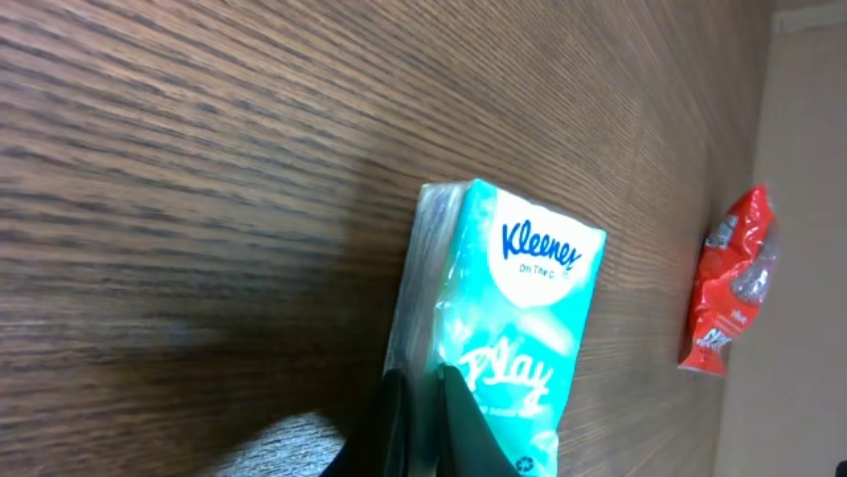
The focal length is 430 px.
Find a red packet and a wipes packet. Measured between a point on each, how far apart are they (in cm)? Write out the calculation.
Red packet: pixel (739, 256), depth ≈ 34.4 cm
Wipes packet: pixel (524, 253), depth ≈ 10.0 cm
Gap in the image plane ≈ 23.1 cm
Depth gap = 34.4 - 10.0 = 24.4 cm
Distance = √(gap in the image plane² + depth gap²) = √(23.1² + 24.4²) = 33.6 cm
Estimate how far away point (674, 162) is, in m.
0.286
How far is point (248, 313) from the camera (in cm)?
8.2
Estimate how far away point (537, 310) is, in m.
0.104
